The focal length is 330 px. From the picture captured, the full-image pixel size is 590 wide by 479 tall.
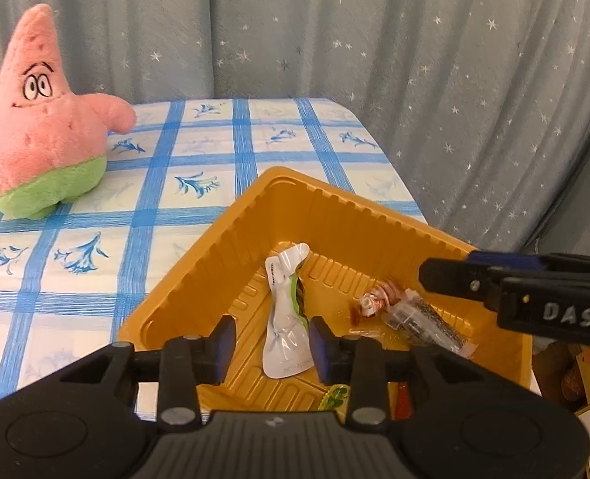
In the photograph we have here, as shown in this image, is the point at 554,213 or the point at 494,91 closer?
the point at 494,91

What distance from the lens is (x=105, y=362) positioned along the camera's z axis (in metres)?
0.079

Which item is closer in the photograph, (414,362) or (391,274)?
(414,362)

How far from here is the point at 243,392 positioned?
0.715 ft

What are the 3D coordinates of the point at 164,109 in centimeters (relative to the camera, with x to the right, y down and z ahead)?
(-23.0, -23.4, 51.5)

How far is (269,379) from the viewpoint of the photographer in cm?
22.9

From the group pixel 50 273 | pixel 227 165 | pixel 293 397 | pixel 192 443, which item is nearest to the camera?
pixel 192 443

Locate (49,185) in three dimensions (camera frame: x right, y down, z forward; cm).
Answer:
(-25.6, -5.8, 26.9)

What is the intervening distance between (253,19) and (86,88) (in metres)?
0.390

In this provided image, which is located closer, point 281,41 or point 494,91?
point 281,41

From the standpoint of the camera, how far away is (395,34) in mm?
580

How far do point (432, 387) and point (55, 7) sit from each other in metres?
0.744

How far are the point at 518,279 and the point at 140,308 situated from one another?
206 millimetres

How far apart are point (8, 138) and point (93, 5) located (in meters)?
0.437

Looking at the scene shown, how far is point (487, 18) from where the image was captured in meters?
0.530

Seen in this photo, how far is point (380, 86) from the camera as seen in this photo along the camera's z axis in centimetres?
67.4

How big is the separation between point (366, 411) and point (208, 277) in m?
0.188

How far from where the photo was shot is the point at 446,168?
33.29 inches

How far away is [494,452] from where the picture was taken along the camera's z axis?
0.143 ft

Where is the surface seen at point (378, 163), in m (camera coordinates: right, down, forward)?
(0.121, -0.110, 0.451)

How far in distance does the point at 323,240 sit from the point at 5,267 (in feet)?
1.143

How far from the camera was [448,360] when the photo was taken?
0.081 m

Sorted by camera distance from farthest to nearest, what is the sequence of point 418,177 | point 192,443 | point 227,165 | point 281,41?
point 418,177
point 281,41
point 227,165
point 192,443
